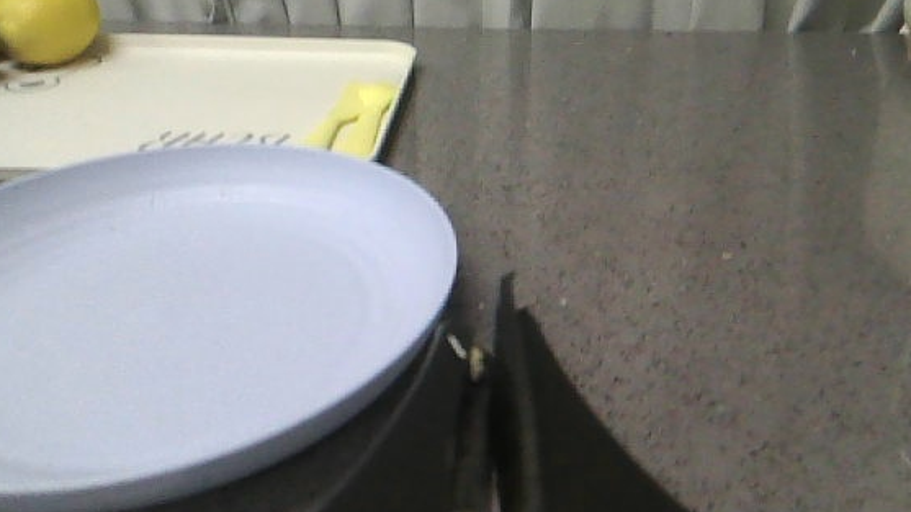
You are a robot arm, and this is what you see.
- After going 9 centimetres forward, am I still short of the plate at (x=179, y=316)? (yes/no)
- Yes
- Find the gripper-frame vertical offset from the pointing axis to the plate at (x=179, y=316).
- Down 10.2 centimetres
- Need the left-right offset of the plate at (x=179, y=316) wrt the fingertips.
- Left 12.3 centimetres
